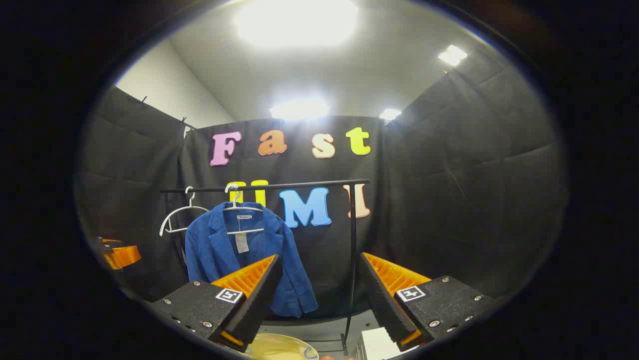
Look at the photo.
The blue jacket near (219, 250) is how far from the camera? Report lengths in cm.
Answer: about 37.9 cm
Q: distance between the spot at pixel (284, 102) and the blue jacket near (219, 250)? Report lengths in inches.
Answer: about 122.1 in
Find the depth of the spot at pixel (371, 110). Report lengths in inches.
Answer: about 115.6 in
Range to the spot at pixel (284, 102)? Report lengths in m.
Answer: about 2.695 m
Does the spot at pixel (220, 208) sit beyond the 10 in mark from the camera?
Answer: yes
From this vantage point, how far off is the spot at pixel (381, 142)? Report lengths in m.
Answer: about 1.229 m
